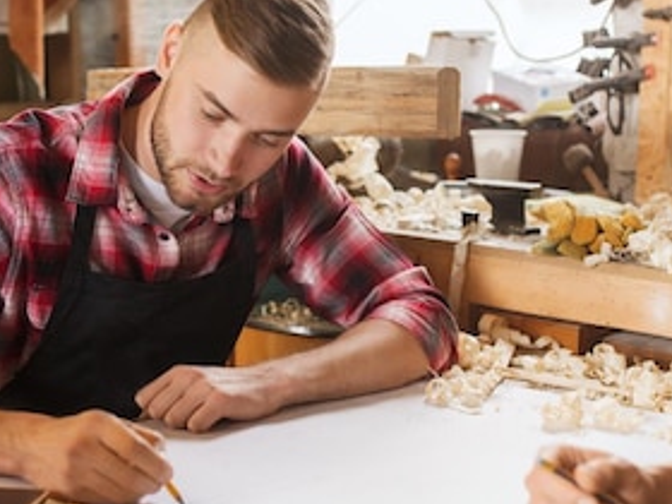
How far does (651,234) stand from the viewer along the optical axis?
2212mm

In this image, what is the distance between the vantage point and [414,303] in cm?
191

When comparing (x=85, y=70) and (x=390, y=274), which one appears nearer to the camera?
(x=390, y=274)

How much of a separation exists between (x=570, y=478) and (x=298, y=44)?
26.0 inches

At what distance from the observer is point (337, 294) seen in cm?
200

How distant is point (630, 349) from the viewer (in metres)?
2.12

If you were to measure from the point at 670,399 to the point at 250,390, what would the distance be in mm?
567

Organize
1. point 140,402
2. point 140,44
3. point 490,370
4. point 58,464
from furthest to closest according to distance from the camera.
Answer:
point 140,44 → point 490,370 → point 140,402 → point 58,464

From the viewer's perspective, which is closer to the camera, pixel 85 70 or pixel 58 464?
pixel 58 464

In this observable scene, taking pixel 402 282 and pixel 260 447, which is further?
pixel 402 282

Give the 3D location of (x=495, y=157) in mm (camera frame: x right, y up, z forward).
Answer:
(322, 191, 2768)

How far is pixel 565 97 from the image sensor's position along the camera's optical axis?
3.03 metres

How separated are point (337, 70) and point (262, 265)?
0.45 m

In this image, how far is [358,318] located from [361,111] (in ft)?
1.43

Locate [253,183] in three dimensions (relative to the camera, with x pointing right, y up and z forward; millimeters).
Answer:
(-113, 93, 1868)

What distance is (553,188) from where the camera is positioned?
2.77 metres

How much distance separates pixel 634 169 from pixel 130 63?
4.00 ft

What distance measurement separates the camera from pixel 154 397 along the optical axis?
1.63 m

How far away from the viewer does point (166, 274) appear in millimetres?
1820

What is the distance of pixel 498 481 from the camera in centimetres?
147

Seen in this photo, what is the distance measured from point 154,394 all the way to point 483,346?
628 millimetres

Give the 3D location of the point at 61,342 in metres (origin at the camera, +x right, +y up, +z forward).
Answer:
(-0.35, -0.11, 1.75)

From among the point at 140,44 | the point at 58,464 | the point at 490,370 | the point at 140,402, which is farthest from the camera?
the point at 140,44
